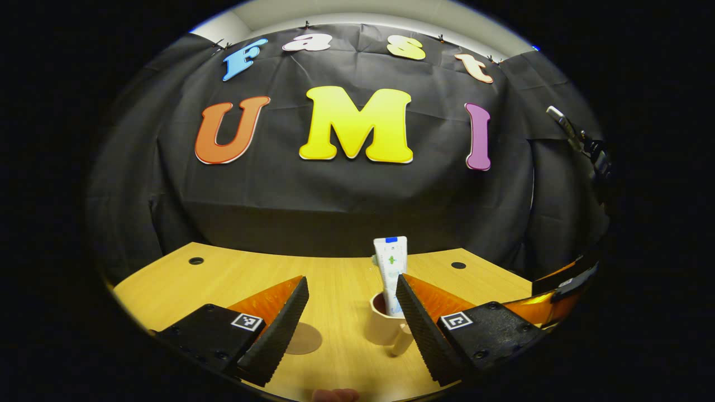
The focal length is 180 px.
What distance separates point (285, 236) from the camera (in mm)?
484

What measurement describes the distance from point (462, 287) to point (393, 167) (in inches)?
16.29

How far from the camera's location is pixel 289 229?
48.3 centimetres

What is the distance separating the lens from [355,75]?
451 millimetres

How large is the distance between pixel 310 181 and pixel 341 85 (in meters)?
0.37

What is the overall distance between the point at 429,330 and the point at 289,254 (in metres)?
0.50

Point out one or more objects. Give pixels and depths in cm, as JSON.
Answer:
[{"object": "small handle", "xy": [403, 339], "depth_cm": 14.7}, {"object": "desk", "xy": [234, 276], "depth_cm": 31.5}]

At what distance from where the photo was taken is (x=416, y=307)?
0.09 metres

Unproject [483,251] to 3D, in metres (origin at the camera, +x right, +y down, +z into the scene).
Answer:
(0.526, 0.210, 0.589)

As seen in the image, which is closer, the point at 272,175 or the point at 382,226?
the point at 272,175

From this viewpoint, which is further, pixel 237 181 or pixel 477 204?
pixel 477 204

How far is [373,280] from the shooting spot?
390 millimetres

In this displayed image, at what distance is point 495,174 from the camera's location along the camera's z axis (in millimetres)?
534

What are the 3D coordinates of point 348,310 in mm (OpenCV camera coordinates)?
(-15, 212, 273)

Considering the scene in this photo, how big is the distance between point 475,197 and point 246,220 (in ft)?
2.52

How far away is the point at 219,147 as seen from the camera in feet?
1.39

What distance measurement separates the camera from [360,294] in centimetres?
32.2

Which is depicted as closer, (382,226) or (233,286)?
(233,286)
